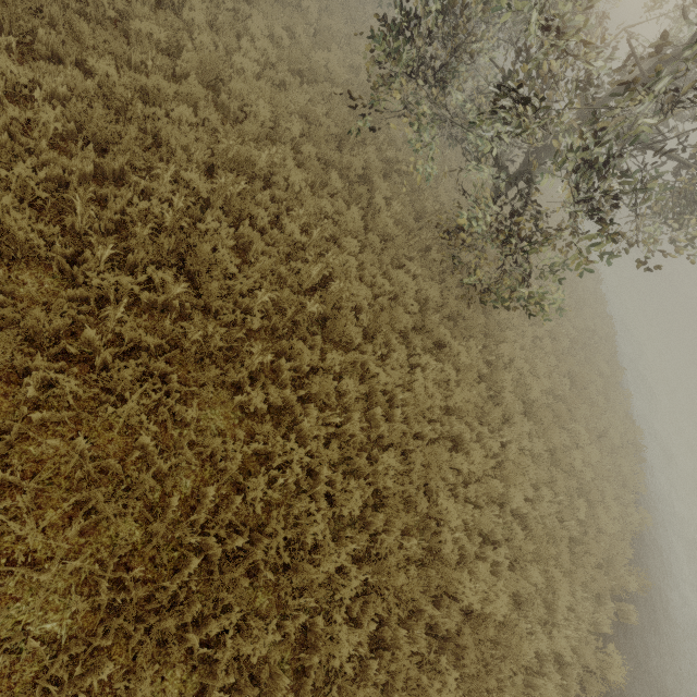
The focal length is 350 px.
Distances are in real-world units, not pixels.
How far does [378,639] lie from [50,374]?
18.1 ft

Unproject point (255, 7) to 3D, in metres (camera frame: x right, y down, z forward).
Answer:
(-2.51, -9.21, 9.40)

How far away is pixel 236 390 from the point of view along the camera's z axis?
17.2ft

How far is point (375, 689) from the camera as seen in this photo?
4445 millimetres

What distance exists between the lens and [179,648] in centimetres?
367

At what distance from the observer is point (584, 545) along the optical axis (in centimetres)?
897

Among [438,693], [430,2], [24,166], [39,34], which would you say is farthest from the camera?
[430,2]

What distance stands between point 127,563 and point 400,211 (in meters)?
8.90

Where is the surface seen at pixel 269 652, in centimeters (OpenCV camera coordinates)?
(-95, 366, 419)

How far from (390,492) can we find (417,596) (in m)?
1.44

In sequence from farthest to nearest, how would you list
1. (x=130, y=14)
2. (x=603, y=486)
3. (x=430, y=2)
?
(x=430, y=2) > (x=603, y=486) > (x=130, y=14)

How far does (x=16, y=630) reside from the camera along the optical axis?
3098mm

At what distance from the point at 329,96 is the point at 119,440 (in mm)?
10795

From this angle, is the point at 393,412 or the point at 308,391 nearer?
the point at 308,391

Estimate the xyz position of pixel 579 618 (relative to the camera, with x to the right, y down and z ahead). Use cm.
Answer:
(516, 601, 777)

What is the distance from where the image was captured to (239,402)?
5.07 metres

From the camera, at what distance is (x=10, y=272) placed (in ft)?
13.4

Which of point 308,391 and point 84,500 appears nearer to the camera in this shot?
point 84,500

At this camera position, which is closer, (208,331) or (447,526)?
(208,331)

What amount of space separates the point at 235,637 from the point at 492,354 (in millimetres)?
9020

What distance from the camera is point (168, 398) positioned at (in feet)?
15.1

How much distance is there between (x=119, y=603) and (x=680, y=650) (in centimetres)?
1608
